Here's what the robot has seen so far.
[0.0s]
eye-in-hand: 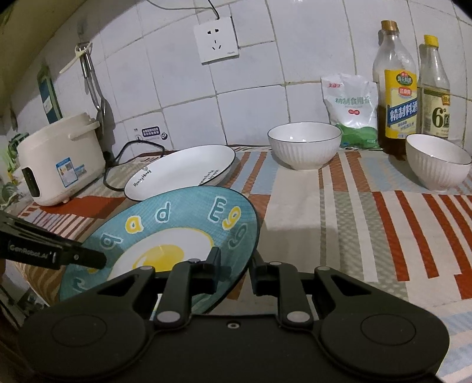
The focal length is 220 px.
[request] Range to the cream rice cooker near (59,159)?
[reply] roughly 16.4 in
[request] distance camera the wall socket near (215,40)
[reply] roughly 14.2 in
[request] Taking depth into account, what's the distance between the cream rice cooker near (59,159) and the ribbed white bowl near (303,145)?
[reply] roughly 21.6 in
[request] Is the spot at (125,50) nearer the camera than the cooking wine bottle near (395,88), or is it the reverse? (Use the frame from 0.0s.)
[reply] the cooking wine bottle near (395,88)
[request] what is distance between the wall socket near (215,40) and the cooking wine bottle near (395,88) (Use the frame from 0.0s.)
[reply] roughly 14.2 in
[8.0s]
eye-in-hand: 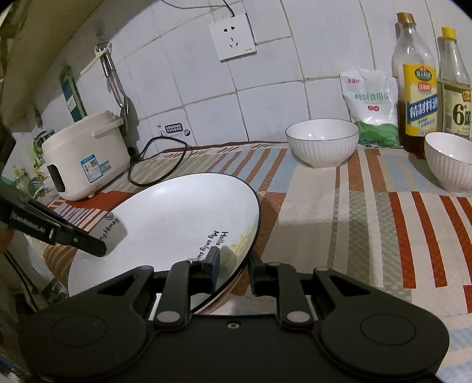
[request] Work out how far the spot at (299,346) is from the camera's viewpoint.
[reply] roughly 1.8 in
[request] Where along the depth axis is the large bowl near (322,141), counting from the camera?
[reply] roughly 10.5 in
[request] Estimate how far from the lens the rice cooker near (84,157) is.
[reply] roughly 18.7 in
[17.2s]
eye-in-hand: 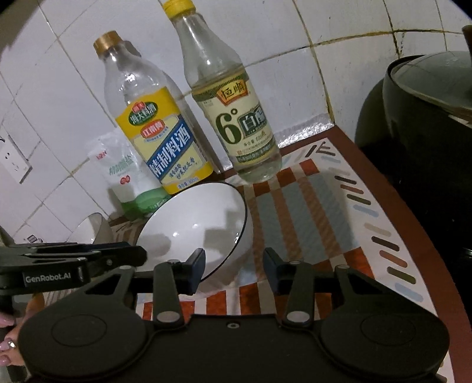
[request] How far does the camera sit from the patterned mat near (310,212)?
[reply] roughly 8.5 in
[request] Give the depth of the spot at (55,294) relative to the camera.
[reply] roughly 12.5 in
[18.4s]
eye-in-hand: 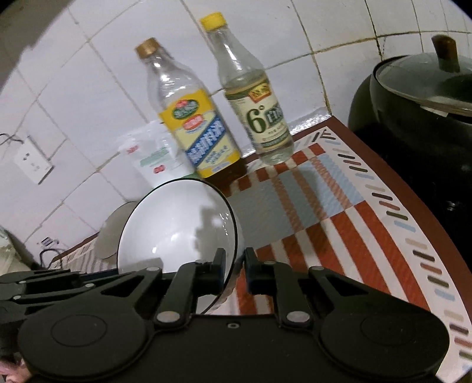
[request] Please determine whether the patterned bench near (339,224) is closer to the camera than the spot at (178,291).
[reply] no
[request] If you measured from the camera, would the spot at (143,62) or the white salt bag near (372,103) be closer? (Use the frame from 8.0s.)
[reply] the white salt bag near (372,103)
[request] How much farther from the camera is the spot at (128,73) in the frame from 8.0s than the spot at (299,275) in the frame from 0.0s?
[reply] 16.8 in
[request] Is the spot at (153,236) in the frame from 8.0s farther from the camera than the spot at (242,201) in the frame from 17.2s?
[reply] yes
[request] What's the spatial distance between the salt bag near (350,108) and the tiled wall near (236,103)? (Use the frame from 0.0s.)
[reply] roughly 9.5 in
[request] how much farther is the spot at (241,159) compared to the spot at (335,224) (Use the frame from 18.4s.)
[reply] roughly 4.6 in
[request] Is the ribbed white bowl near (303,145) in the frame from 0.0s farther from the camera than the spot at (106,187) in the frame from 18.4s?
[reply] no
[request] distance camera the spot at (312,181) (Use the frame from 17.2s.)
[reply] roughly 9.6 in
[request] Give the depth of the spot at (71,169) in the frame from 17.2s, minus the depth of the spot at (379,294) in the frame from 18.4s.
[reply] 10.4 in
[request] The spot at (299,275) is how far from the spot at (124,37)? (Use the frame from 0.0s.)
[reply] roughly 25.2 in
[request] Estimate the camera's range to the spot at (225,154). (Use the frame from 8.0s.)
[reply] roughly 19.0 in
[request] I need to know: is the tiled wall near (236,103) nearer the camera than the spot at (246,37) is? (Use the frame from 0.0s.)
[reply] no
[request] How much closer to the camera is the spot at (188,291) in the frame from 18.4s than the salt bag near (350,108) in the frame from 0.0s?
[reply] 10.7 in
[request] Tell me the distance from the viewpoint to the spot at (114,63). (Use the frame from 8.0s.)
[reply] roughly 19.7 in
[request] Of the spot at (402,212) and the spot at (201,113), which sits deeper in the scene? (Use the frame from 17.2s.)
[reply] the spot at (201,113)
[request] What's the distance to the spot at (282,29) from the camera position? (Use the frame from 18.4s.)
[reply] roughly 10.0 in
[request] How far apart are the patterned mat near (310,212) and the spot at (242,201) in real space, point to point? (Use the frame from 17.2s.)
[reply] roughly 3.3 in
